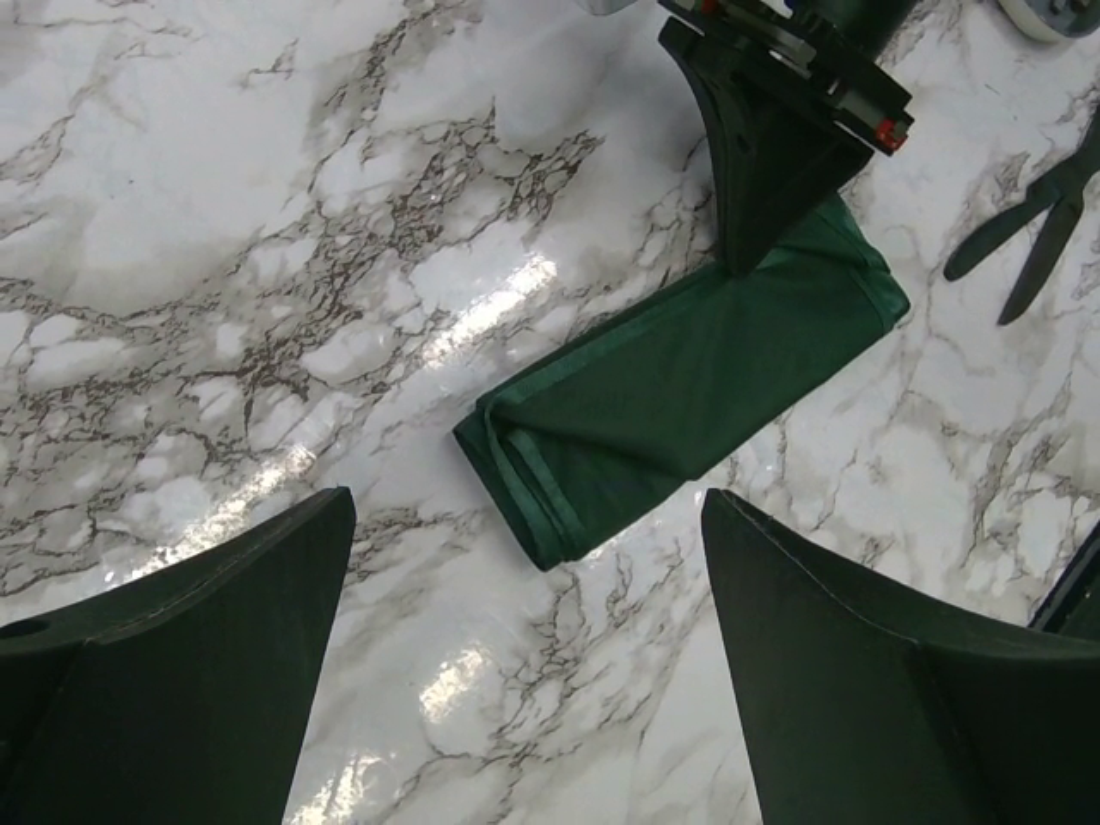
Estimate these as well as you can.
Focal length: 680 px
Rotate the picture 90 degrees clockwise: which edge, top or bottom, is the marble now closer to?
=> Top.
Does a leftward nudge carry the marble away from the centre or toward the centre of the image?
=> Away from the centre.
